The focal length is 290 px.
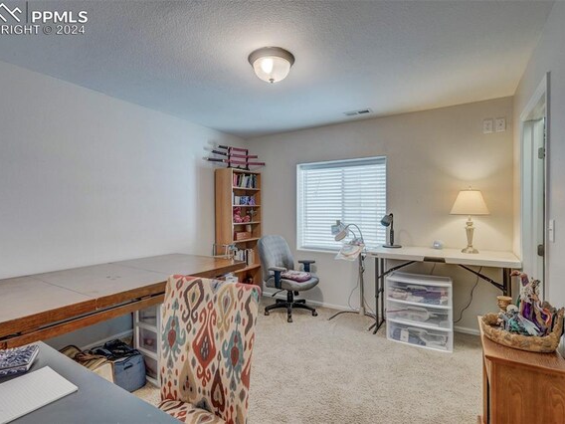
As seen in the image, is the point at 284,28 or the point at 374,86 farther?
the point at 374,86

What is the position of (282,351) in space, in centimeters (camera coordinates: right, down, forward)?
(1, 128, 270)

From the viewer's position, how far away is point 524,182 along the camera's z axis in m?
2.43

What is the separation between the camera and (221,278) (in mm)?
2969

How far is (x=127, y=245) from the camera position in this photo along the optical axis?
306 cm

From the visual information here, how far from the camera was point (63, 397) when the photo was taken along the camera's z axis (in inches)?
33.9

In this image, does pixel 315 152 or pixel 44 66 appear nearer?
pixel 44 66

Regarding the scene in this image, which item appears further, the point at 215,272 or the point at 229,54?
the point at 215,272

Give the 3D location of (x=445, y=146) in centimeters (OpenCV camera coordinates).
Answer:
(178, -71, 322)

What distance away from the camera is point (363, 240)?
374cm

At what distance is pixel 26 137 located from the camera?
7.64 feet

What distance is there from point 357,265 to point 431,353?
133 centimetres

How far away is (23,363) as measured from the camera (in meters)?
1.00

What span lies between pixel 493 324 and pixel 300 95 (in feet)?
7.79

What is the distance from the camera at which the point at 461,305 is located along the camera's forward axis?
3146 mm

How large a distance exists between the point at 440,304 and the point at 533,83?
1913 millimetres

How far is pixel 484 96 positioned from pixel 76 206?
13.2ft

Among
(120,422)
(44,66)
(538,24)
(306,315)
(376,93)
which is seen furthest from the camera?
(306,315)

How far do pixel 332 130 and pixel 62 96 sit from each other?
292 cm

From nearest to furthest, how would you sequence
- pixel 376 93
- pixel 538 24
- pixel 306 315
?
pixel 538 24, pixel 376 93, pixel 306 315

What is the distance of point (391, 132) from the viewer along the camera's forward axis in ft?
11.6

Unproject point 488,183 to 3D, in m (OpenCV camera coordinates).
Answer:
(2.11, -0.29, 3.01)

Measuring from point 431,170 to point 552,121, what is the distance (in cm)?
166
